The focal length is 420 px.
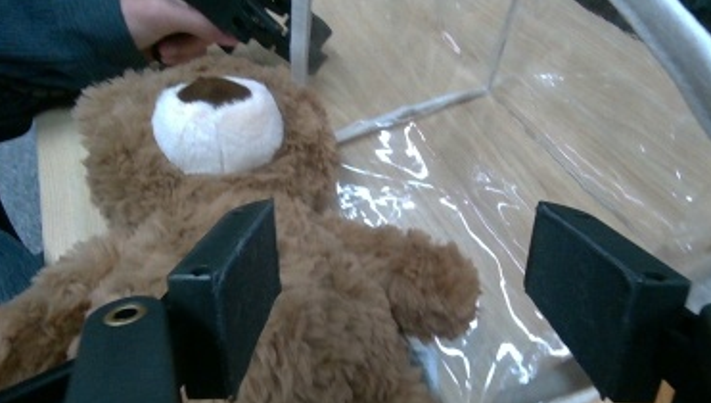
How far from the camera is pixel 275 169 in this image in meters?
0.21

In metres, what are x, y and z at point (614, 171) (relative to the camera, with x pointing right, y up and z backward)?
(0.213, 0.024, -0.338)

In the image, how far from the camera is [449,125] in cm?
36.6

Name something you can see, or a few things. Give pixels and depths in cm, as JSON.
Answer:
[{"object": "teddy bear", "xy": [324, 286], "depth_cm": 16.1}]

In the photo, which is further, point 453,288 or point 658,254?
point 658,254

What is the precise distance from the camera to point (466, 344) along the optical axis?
0.813 feet

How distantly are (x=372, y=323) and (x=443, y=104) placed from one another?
0.26m

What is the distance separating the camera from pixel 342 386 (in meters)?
0.14

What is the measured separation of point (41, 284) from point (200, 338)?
14.5 centimetres

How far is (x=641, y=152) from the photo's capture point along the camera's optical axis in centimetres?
35.4

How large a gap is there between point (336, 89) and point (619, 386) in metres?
0.36

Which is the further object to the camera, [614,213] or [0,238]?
[614,213]

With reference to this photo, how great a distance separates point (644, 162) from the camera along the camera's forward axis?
34.7 centimetres

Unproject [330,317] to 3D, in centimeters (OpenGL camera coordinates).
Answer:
(-0.9, -4.3, -15.3)

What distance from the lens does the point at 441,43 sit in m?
0.45

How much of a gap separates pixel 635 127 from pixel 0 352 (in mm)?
456

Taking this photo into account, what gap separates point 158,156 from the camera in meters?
0.20

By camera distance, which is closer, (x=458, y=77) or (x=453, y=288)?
(x=453, y=288)
